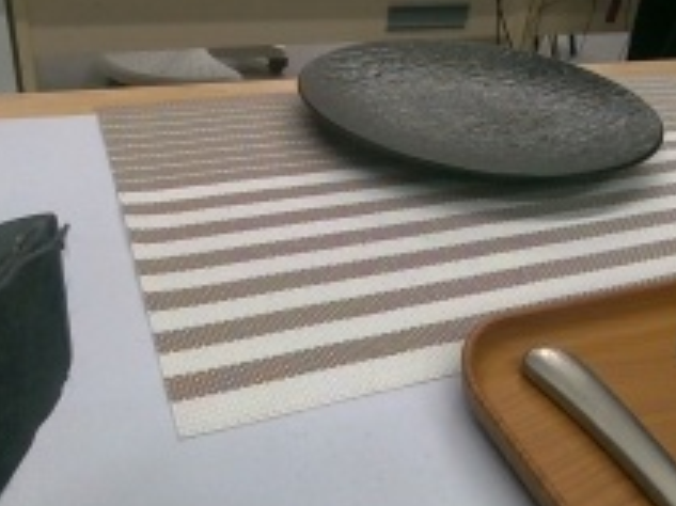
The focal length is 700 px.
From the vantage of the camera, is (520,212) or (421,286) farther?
(520,212)

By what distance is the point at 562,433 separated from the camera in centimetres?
21.7

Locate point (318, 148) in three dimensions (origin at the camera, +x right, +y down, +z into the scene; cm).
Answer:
(-1.1, -5.7, 37.8)

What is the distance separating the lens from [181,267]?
0.274m

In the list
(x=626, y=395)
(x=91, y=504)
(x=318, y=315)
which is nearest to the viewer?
(x=91, y=504)

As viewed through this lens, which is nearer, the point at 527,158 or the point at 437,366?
the point at 437,366

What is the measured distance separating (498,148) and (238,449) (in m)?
0.237

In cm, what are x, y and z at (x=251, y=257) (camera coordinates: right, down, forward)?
(-3.6, 0.2, 28.4)

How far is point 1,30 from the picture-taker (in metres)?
1.242

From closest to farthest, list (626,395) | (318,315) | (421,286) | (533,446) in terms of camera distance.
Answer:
1. (533,446)
2. (626,395)
3. (318,315)
4. (421,286)

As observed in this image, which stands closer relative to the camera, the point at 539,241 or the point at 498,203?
the point at 539,241

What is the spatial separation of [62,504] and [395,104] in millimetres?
302

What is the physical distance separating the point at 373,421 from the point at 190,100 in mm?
270

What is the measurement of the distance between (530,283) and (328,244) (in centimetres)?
8.4

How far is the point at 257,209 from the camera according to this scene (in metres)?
0.317

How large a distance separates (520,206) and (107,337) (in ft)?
0.668

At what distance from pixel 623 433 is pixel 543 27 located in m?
1.695

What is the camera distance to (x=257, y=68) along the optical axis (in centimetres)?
216.1

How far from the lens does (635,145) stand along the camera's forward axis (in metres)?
0.368

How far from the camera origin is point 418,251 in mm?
300

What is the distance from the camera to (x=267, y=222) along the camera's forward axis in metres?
0.309

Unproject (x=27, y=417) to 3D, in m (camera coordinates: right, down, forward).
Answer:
(-0.037, 0.019, 0.082)

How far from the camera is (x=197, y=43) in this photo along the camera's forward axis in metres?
1.442
